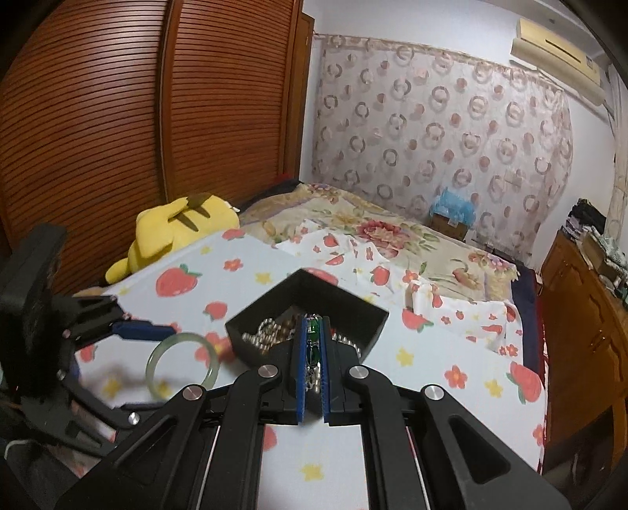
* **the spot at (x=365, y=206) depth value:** 138.2 centimetres
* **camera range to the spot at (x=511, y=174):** 130.1 centimetres
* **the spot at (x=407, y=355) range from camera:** 27.5 centimetres
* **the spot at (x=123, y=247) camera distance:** 72.9 centimetres
